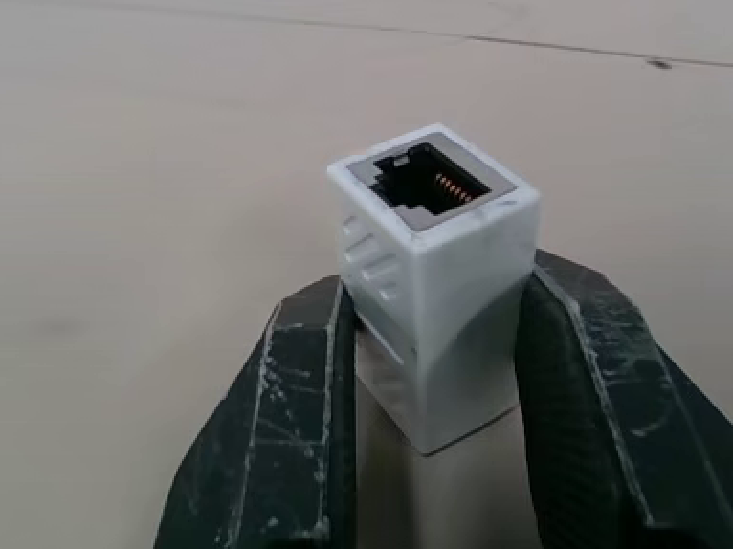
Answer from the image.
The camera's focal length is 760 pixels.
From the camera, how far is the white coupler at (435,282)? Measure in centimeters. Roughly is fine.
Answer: Approx. 8 centimeters
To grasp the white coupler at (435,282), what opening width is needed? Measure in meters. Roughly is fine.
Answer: Approx. 0.02 meters
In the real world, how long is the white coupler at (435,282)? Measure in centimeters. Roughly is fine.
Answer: Approx. 4 centimeters
